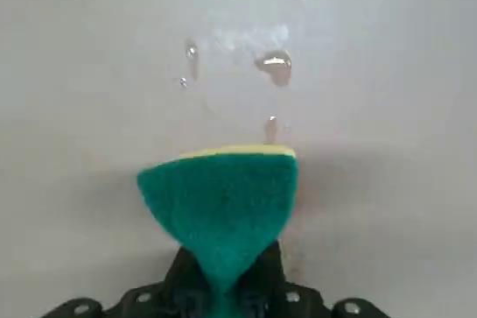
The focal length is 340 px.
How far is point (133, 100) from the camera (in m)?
0.191
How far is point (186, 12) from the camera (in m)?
0.184
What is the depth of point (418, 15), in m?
0.180
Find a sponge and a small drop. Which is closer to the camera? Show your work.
Sponge: pixel (225, 200), depth ≈ 12.8 cm
Small drop: pixel (276, 64), depth ≈ 18.6 cm
Comparison: 12.8 < 18.6
Closer: sponge
